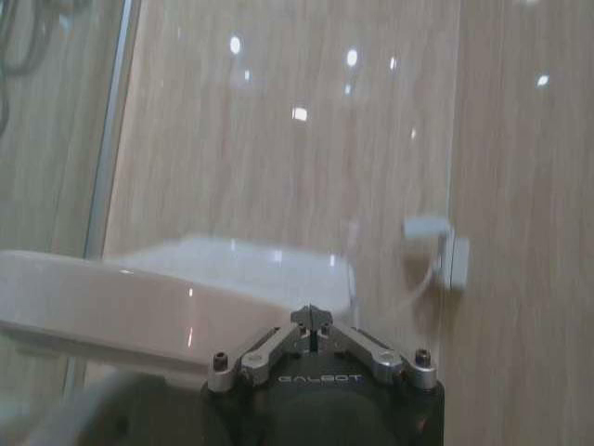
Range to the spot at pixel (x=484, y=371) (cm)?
51.2 centimetres
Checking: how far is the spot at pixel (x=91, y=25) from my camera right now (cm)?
96.2 centimetres
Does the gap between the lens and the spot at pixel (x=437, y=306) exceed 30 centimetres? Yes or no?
yes
